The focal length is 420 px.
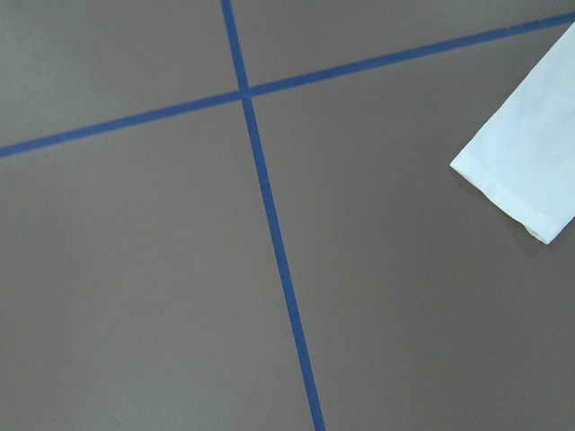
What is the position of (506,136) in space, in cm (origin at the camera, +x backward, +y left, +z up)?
(-40.7, -21.3, 8.0)

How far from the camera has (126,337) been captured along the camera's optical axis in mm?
409

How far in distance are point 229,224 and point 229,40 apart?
18.5cm

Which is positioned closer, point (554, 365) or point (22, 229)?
point (554, 365)

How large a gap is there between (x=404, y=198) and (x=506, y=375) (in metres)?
0.192

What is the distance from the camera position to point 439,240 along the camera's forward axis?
1.324 feet

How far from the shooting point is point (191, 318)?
0.408m

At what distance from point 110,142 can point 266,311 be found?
22.9 centimetres

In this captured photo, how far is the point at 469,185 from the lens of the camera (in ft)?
1.330

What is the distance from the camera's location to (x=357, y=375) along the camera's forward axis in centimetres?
39.9

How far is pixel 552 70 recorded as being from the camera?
1.341ft

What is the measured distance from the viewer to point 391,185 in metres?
0.408

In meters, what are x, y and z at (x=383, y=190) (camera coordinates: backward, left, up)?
(-0.408, -0.093, 0.026)

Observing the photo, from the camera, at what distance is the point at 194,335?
0.407m

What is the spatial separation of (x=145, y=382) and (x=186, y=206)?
0.580 feet

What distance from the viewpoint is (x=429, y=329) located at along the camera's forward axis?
399mm

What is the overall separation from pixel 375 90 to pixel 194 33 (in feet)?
0.628

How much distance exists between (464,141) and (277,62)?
0.657 ft

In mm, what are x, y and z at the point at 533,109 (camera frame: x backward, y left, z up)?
(-407, -240, 106)
